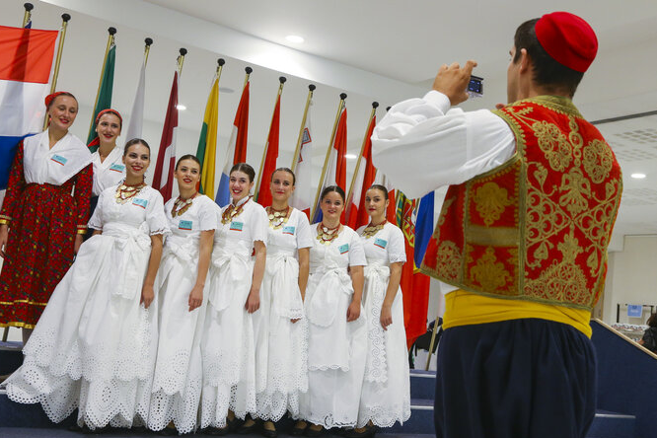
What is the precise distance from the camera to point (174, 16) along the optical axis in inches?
240

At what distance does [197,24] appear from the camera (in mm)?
6206

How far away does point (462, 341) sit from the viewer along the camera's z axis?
4.28 ft

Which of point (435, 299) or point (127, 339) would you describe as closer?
point (127, 339)

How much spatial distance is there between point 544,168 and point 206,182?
463 cm

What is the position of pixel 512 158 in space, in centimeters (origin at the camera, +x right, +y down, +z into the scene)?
(35, -12, 127)

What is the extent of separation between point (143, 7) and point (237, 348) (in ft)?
11.4

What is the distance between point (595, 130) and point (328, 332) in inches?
127

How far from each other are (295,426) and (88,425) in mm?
1383

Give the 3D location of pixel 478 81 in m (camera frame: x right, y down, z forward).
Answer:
(0.61, -0.55, 2.67)

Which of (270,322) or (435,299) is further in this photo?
(435,299)

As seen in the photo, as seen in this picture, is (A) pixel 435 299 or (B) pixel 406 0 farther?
(A) pixel 435 299

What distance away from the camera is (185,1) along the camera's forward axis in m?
5.85

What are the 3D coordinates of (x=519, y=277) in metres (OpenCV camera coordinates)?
(0.37, 0.11, 1.27)

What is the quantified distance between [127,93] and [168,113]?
2.73 m

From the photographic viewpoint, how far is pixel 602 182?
4.43ft

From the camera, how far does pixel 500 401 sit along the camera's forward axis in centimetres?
124

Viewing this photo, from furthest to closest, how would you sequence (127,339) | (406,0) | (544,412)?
(406,0) → (127,339) → (544,412)

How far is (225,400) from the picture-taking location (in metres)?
3.90

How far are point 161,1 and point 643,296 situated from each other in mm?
12967

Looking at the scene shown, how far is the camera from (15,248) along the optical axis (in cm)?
394

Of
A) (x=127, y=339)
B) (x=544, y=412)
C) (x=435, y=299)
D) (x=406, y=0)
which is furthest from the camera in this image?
(x=435, y=299)

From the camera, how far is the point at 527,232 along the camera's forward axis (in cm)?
127
